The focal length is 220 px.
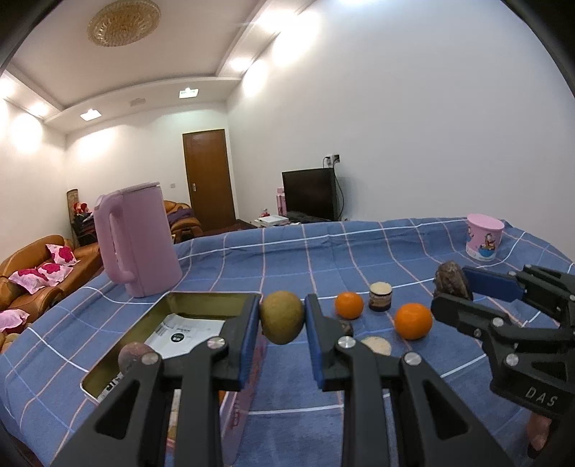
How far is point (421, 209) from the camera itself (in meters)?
1.134

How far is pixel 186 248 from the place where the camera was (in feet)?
1.662

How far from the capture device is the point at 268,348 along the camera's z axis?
0.762 feet

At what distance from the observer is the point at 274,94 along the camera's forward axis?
2.248 m

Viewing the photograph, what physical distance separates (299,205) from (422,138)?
1.328m

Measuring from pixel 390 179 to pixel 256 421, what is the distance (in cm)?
149.8

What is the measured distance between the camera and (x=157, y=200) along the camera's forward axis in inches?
14.89

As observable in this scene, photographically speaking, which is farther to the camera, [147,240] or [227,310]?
[147,240]

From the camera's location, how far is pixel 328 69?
1401mm

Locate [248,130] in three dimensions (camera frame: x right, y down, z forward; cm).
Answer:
(-53.1, -185.1, 317.9)

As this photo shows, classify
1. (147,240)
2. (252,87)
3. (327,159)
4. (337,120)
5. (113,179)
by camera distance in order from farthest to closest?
1. (113,179)
2. (252,87)
3. (327,159)
4. (337,120)
5. (147,240)

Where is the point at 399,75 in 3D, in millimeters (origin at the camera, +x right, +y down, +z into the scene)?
(745, -1070, 916)

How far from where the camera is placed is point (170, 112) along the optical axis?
340.0cm

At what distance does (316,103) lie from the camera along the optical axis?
1.690 m

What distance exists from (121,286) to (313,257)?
0.435 metres

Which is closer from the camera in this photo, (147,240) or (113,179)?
(147,240)

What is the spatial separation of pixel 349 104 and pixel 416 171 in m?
0.763
